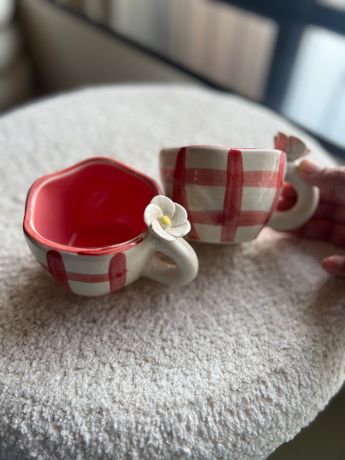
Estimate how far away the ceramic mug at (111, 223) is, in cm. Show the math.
Opposite edges: (23, 226), (189, 226)
Actual size ~ 16.6 cm
Size in the image = 189 - 23 = 166 px
Focal length ~ 370 px
Depth = focal length * actual size / size in the image = 370 * 16.6 / 166 = 37.0 cm
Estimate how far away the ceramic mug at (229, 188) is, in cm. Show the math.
Opposite edges: (159, 170), (309, 152)
Actual size ~ 14.5 cm
Size in the image = sqrt((309 - 159)**2 + (170 - 152)**2) = 151 px
Depth = focal length * actual size / size in the image = 370 * 14.5 / 151 = 35.5 cm
